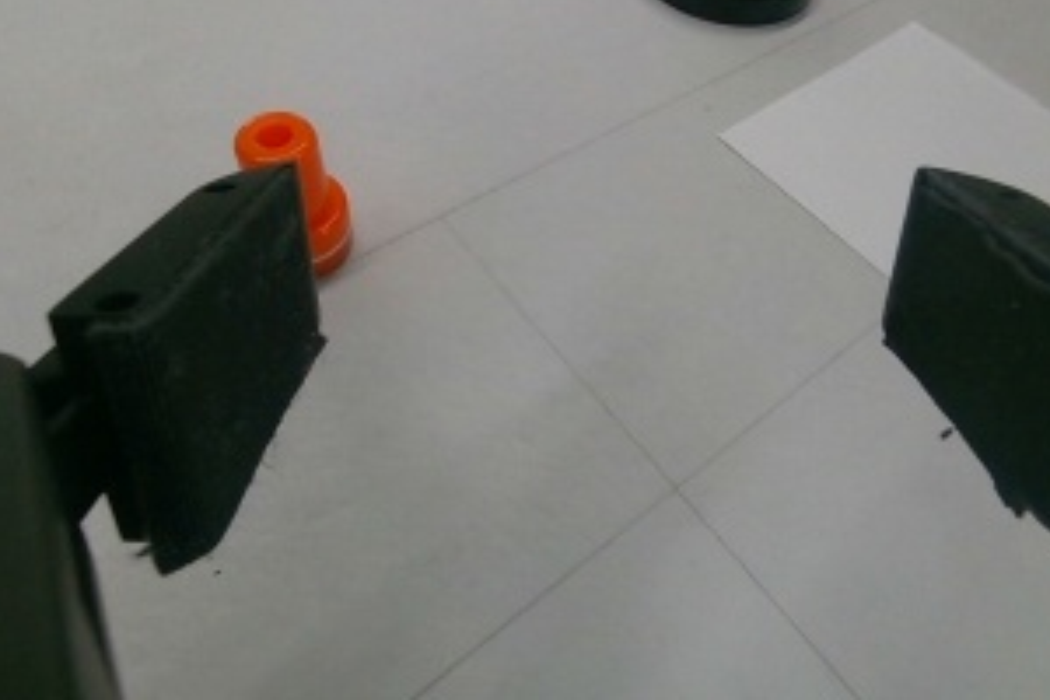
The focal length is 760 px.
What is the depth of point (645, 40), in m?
0.255
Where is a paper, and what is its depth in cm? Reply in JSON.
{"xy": [911, 110], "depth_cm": 24.8}
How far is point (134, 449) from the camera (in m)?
0.070
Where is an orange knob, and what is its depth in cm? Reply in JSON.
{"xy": [278, 141], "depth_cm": 16.7}
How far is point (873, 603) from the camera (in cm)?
15.3
